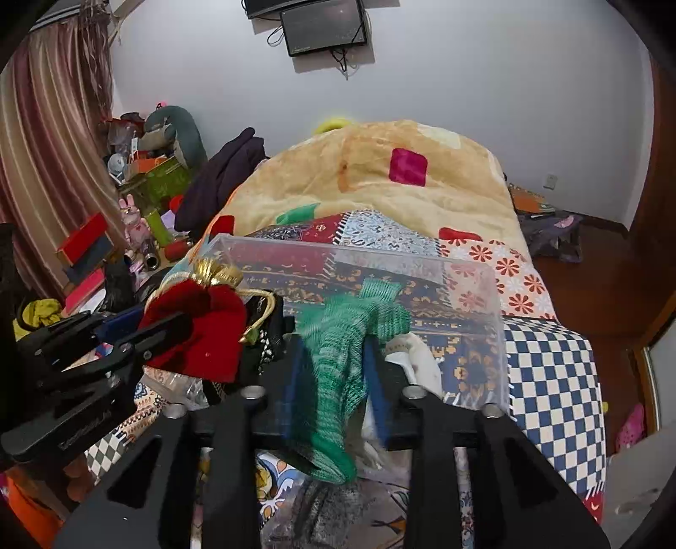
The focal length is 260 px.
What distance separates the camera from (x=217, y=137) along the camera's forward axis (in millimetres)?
1418

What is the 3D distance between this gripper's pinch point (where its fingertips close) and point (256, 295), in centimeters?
8.1

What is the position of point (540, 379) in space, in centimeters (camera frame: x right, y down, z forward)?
(19.3, 9.1, 16.9)

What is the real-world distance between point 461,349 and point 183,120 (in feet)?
6.038

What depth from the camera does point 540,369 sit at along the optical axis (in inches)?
6.93

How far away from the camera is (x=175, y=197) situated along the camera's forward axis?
1.022 m

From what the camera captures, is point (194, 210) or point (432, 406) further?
point (194, 210)

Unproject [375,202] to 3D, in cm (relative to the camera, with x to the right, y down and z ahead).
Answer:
(8.5, -14.7, 47.2)

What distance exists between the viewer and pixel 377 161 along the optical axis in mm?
543

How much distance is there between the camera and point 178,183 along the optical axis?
1.379 m

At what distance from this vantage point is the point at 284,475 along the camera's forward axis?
5.91 inches

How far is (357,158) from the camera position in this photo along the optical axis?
554 millimetres

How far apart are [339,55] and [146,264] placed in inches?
51.07

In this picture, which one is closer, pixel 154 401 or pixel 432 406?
pixel 432 406

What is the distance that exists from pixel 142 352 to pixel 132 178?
5.393ft

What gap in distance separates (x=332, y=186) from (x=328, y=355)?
1.718 ft

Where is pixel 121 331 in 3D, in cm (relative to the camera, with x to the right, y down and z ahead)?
(-14.1, 3.4, 13.2)

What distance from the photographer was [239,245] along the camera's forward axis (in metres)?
0.248

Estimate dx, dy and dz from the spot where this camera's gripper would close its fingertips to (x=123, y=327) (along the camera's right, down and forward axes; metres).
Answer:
(-0.141, -0.005, 0.004)

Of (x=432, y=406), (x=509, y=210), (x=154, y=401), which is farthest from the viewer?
(x=509, y=210)

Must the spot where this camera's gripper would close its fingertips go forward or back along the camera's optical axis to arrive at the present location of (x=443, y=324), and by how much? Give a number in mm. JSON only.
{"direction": "forward", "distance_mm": 103}

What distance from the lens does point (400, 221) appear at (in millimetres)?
438

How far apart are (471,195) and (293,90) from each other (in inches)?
46.34

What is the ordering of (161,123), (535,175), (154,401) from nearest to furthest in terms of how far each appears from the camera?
(154,401) < (535,175) < (161,123)

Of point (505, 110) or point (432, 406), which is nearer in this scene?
point (432, 406)

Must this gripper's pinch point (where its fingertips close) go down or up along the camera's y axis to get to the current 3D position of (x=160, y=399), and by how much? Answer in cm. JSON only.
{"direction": "down", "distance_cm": 8.2}

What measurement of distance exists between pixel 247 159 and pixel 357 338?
82.6 cm
